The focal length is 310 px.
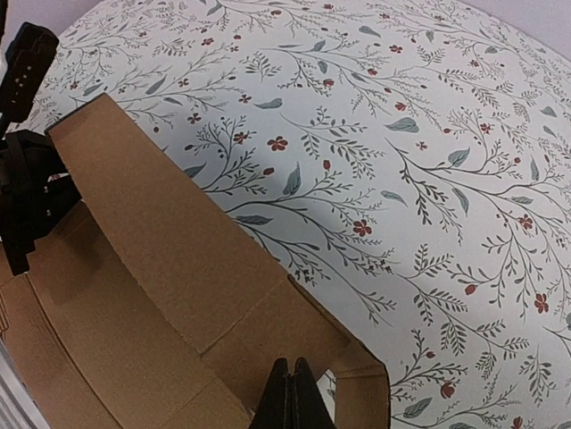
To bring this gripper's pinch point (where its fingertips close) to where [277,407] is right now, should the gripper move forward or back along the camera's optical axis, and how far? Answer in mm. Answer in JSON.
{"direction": "back", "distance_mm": 29}

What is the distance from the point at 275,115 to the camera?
281mm

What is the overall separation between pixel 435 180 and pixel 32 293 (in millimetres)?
358

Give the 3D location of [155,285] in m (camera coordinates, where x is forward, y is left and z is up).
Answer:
(0.108, 0.051, -0.028)

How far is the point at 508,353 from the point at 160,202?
0.266 meters

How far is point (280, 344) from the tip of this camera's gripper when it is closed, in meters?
0.014

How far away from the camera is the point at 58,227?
0.212m

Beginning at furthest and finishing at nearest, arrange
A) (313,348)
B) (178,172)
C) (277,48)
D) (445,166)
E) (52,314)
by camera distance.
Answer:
(277,48)
(445,166)
(52,314)
(178,172)
(313,348)

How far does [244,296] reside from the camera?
0.112 metres

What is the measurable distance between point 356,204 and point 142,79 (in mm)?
294

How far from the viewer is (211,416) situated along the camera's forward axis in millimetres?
161

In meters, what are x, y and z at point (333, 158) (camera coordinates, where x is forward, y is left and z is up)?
(0.257, -0.040, 0.046)

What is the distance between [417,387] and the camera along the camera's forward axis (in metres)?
0.180

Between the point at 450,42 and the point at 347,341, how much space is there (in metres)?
0.399

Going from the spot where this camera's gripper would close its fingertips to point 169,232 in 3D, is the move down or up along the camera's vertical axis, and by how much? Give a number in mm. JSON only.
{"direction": "up", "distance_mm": 44}

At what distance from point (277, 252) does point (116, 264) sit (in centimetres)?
12.5

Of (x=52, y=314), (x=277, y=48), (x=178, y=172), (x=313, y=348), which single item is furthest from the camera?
(x=277, y=48)

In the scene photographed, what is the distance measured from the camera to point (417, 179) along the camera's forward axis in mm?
245

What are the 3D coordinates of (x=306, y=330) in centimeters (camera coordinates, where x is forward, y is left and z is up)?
(11.0, -0.8, -4.5)

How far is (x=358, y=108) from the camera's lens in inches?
10.95

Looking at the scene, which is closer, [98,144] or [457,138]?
[98,144]

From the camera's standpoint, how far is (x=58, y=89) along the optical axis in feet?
1.124

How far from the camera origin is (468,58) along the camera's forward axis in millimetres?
308

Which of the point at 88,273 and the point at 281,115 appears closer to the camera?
the point at 88,273

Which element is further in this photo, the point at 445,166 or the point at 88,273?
the point at 445,166

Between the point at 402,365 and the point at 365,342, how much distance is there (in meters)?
0.033

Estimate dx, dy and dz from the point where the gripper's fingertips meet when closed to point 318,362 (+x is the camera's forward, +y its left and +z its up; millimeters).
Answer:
(13, -11, -4)
